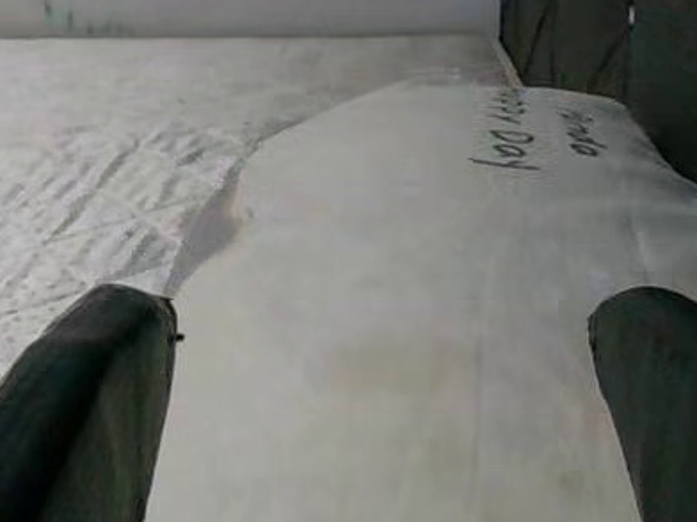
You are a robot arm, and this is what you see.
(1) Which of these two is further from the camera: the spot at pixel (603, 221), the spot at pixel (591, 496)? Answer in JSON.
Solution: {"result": "spot at pixel (603, 221)"}
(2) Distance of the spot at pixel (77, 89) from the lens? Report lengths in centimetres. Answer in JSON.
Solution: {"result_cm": 103.6}
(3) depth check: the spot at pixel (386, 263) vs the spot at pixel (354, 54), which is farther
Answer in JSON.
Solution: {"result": "spot at pixel (354, 54)"}
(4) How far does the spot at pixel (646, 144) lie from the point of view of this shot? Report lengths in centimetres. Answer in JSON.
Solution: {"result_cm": 41.4}
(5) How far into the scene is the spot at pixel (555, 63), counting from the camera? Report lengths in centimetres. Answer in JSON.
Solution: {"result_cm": 80.0}
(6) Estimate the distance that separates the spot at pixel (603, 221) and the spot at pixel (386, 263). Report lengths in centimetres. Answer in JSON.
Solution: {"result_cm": 9.3}
